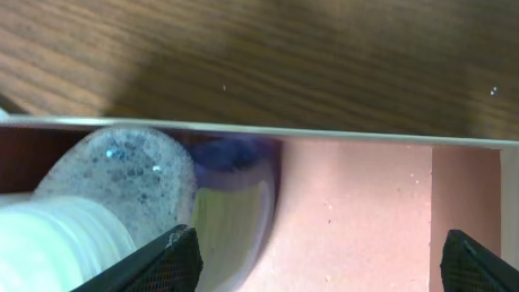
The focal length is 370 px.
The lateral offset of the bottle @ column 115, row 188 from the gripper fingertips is 6 cm left.
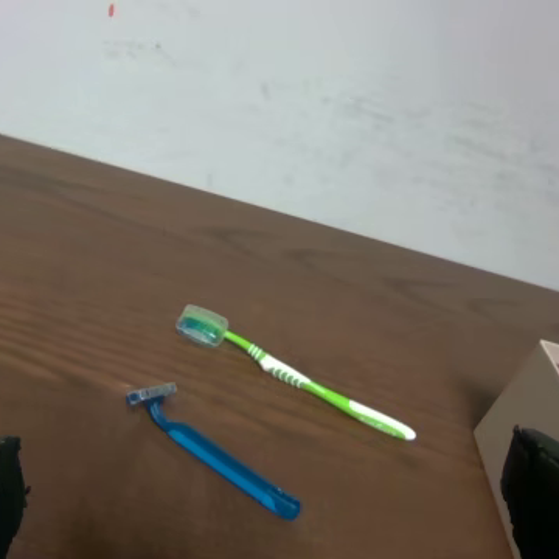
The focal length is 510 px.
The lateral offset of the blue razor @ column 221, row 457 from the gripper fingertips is 2 cm left.
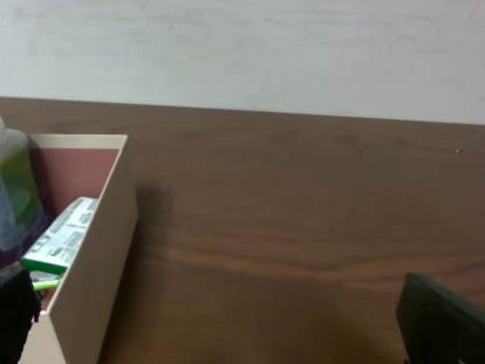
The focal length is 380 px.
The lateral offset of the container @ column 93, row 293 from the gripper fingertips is 8 cm left.
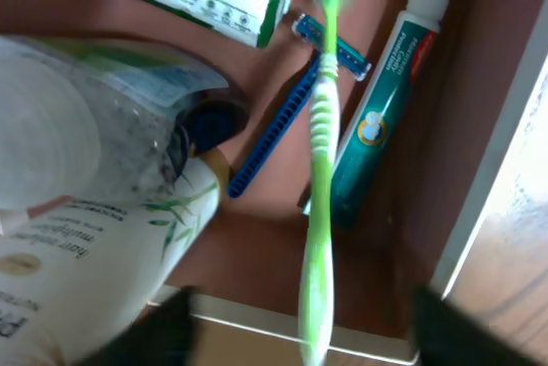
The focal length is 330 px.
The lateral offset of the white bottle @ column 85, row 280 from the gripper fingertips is 7 cm left.
